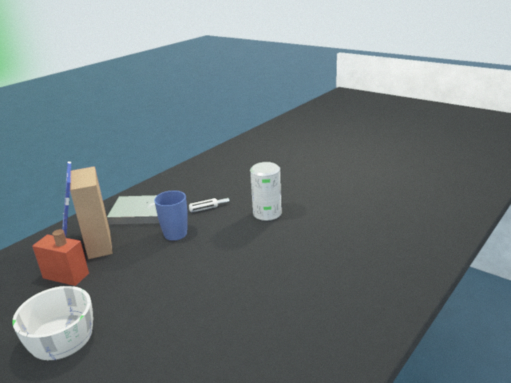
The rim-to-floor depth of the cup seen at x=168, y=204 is 0.089 meters.
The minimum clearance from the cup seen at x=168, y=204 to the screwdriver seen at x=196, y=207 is 0.060 meters.
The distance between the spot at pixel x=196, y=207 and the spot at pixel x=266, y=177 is 0.204 meters.
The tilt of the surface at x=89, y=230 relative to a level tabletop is 90 deg.
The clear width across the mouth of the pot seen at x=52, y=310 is 0.111 meters.
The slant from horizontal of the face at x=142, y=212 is 2 deg.
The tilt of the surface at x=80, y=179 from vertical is 90 deg.
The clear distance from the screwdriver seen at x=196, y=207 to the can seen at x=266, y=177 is 0.074 meters.
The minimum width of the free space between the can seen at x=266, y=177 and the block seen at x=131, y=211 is 0.196 meters.
